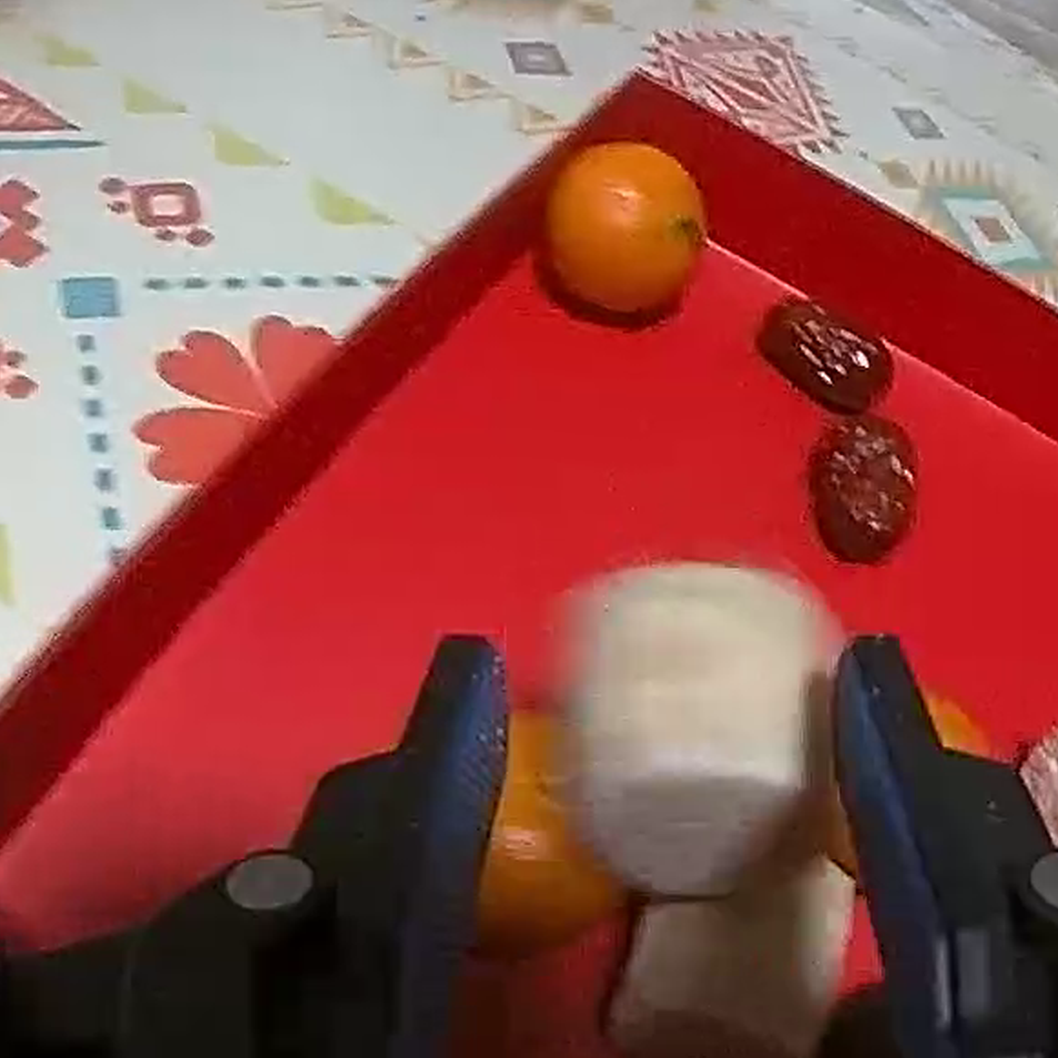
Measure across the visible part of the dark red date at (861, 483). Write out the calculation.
Actual size: about 3.0 cm
Edge pixels: (861, 417), (861, 561)
Size in the image = 561 - 417 = 144 px
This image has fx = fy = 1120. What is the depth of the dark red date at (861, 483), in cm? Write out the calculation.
Distance = focal length * actual size / size in the image = 1120 * 3.0 / 144 = 23.3 cm
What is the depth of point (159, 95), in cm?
25.1
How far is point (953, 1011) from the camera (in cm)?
7.0
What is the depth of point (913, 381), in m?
0.27
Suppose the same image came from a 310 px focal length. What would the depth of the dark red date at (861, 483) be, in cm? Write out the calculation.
Distance = focal length * actual size / size in the image = 310 * 3.0 / 144 = 6.5 cm
